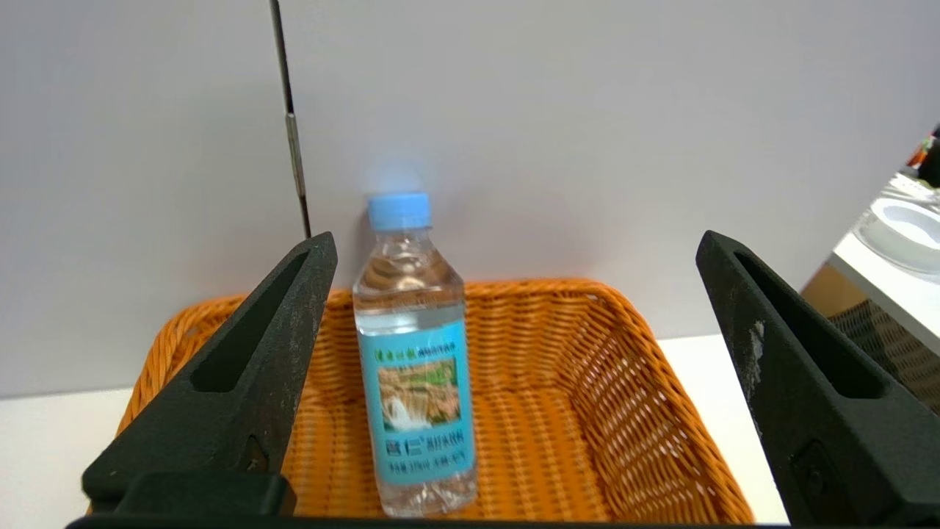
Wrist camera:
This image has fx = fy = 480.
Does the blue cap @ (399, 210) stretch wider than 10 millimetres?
Yes.
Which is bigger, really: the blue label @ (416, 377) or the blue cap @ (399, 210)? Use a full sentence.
In reality, between the blue label @ (416, 377) and the blue cap @ (399, 210), the bigger object is the blue label.
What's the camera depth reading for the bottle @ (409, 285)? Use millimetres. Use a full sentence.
The bottle @ (409, 285) lies at roughly 244 millimetres from the camera.
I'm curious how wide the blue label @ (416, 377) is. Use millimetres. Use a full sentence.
To fit around the blue label @ (416, 377), the fingers should spread 54 millimetres.
